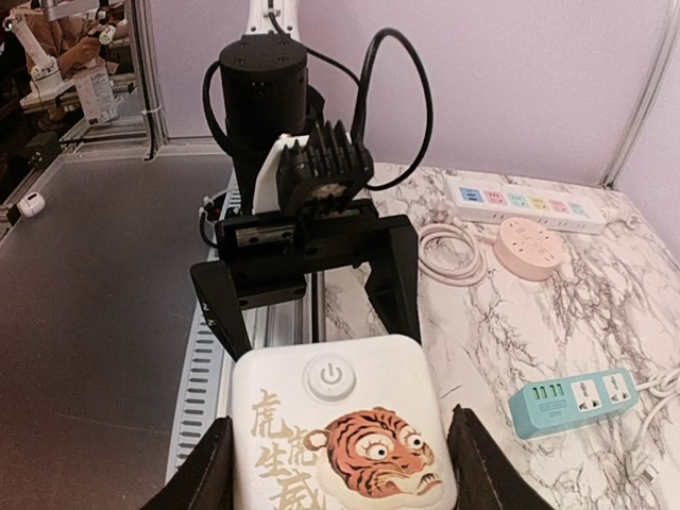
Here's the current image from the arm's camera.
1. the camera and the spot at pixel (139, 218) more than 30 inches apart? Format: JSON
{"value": false}
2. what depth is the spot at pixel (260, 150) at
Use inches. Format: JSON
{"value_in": 9}
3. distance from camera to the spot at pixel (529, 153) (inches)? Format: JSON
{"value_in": 27}
